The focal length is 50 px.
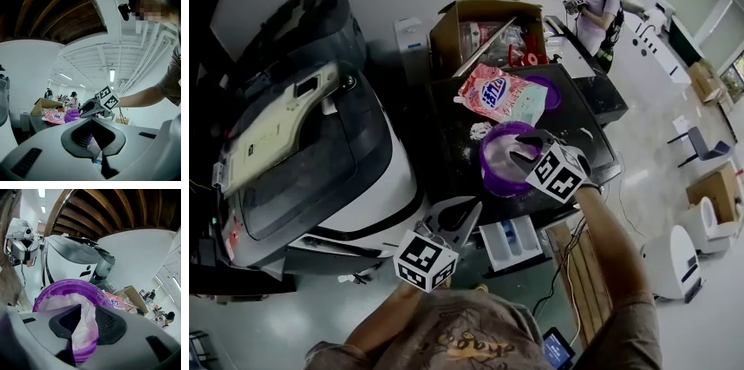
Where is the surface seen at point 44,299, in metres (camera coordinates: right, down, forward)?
(-0.113, 0.050, 0.102)

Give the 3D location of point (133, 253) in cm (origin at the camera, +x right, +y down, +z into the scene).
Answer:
(91.1, -55.7, 89.1)

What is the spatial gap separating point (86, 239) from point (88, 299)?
0.425 meters

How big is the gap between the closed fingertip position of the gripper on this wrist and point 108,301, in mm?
67

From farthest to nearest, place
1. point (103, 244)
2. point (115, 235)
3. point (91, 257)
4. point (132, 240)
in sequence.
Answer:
1. point (103, 244)
2. point (115, 235)
3. point (132, 240)
4. point (91, 257)

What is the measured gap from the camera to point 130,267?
3.265ft

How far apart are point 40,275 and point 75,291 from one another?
1.558m

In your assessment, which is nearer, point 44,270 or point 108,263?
point 44,270

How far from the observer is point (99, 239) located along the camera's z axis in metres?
1.360

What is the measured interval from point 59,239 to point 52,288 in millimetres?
409

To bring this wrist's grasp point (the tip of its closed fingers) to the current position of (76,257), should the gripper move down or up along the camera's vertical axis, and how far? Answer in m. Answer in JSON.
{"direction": "up", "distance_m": 0.201}

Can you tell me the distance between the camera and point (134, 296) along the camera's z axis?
0.673 meters

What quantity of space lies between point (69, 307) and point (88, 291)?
0.085 metres

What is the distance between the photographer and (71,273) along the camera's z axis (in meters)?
0.397

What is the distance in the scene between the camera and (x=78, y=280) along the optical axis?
0.145 metres

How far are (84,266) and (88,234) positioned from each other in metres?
1.411

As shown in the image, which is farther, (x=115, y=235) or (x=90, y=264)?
(x=115, y=235)

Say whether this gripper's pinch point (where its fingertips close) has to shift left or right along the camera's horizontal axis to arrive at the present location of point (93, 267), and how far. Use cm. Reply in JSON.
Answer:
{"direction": "right", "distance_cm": 4.5}

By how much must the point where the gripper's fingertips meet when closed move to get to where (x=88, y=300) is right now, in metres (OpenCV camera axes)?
(0.001, 0.019, 0.064)

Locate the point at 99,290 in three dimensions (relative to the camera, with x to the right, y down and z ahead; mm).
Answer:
(26, 34, 154)

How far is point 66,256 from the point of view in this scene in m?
0.302

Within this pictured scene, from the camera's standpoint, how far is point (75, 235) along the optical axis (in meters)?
1.194

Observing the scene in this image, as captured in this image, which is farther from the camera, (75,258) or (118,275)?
(118,275)

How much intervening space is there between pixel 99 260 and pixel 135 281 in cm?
92.8

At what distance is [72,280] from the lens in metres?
0.135

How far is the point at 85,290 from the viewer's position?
16.1 cm

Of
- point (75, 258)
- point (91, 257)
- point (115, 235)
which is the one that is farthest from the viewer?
point (115, 235)
